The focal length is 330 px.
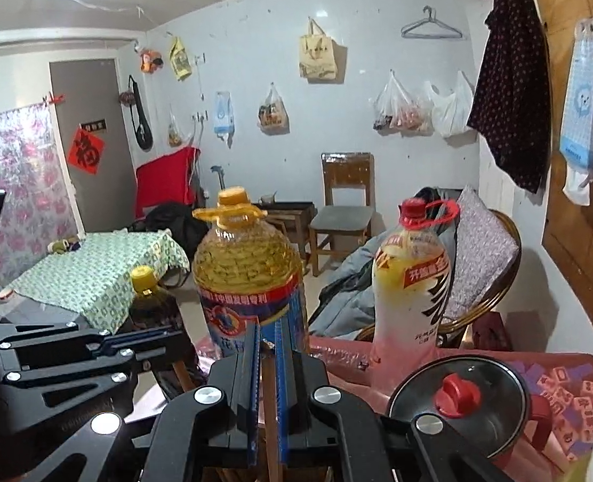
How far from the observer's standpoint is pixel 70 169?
2190 mm

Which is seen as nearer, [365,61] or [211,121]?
[365,61]

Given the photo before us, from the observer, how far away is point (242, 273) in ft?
1.44

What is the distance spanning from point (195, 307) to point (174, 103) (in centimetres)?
180.5

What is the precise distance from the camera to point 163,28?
7.627 ft

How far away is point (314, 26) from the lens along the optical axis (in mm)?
1997

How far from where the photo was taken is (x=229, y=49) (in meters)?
2.27

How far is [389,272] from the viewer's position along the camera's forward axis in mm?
386

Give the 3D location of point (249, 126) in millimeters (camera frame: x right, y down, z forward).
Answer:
(-362, -918, 2501)

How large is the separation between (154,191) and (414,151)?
2.13 metres

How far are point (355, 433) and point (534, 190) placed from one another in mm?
1173

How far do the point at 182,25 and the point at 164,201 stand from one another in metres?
1.58

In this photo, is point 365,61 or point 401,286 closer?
point 401,286

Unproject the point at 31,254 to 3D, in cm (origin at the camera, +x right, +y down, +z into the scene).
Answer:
(-193.5, 8.5, 183.0)

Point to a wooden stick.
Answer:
(273, 460)

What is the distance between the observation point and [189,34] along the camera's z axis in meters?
2.30

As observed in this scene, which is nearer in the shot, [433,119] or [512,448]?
[512,448]

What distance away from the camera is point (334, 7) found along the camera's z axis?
6.253 feet
